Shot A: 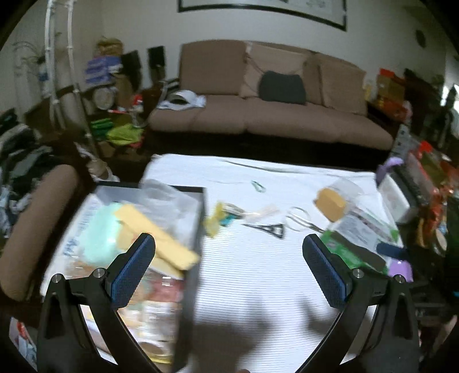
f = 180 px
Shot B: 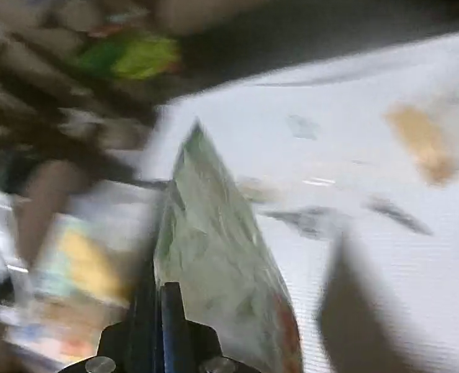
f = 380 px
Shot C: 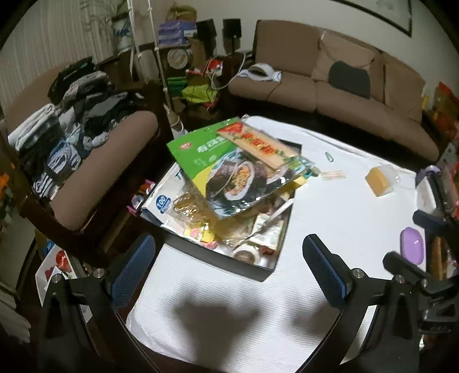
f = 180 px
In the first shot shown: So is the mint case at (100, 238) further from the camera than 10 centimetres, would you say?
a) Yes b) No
a) Yes
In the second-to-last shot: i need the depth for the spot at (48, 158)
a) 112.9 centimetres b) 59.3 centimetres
a) 112.9 centimetres
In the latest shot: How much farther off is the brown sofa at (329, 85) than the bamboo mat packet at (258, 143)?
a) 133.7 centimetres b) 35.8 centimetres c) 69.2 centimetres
c) 69.2 centimetres
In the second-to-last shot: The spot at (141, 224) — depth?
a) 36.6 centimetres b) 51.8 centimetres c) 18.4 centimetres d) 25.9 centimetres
b) 51.8 centimetres
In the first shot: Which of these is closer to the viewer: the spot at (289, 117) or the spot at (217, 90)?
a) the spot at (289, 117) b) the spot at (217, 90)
a) the spot at (289, 117)
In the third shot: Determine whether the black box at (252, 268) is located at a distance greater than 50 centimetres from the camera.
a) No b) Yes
a) No
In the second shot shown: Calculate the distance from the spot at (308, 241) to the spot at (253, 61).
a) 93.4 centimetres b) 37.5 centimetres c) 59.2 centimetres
a) 93.4 centimetres
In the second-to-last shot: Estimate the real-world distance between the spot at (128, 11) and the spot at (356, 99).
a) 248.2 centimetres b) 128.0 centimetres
b) 128.0 centimetres
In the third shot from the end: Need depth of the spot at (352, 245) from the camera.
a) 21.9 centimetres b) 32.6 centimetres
b) 32.6 centimetres
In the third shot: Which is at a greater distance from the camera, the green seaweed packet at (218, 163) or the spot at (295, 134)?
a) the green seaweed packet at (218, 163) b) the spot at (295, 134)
b) the spot at (295, 134)
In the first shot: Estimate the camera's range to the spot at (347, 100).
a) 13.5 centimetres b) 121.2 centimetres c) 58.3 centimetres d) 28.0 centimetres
b) 121.2 centimetres
